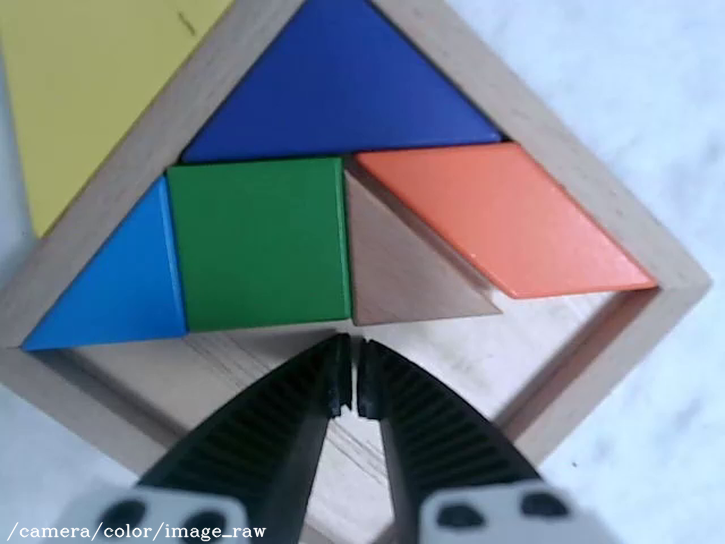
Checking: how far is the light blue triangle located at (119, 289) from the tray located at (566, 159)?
Roughly 10.1 centimeters.
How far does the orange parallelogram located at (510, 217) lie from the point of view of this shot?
Roughly 11.4 centimeters.
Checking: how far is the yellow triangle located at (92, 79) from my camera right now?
Roughly 10.2 centimeters.
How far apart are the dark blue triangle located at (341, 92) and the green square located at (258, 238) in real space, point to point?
Roughly 3.5 centimeters.
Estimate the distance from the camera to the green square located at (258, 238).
Roughly 10.9 centimeters.
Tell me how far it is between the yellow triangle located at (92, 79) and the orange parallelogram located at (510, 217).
Roughly 9.1 centimeters.
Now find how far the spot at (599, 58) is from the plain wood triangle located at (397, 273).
Roughly 6.9 centimeters.
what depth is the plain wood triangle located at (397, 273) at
Roughly 11.3 centimeters.
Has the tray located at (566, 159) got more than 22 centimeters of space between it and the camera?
Nope.
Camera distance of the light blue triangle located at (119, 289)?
Roughly 10.8 centimeters.
